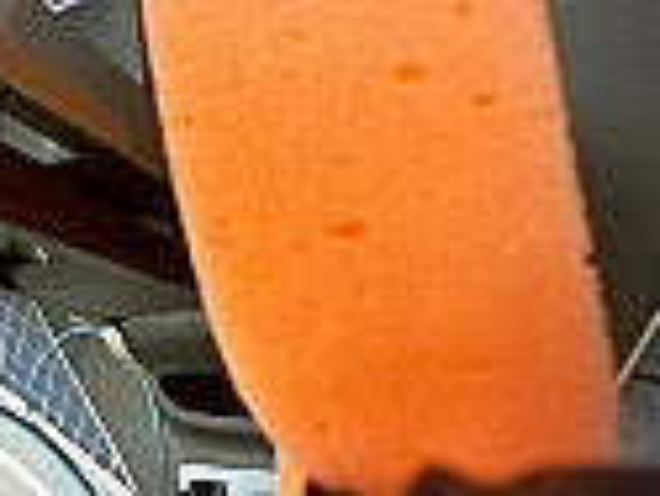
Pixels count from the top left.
> Please tell me the depth of point (150, 414) as seen from the camera. Answer in a sentence.
In this image, the depth of point (150, 414) is roughly 423 millimeters.
> What's the depth of point (129, 430) in this frame? Tell me briefly.
Point (129, 430) is at a depth of 434 millimeters.
> Camera-to-point (646, 308) range? Tell me briefly.
The depth at point (646, 308) is 286 millimeters.
> Of point (18, 466) and point (609, 102), which one is farther from the camera? Answer in a sentence.
Between point (18, 466) and point (609, 102), the one that lies farther from the camera is point (18, 466).
> Depth reading at point (155, 340)? Tell me briefly.
The distance between the lens and point (155, 340) is 302 millimeters.
> From the camera, how far is point (139, 340)? Tell me briefly.
Point (139, 340) has a depth from the camera of 305 millimeters.
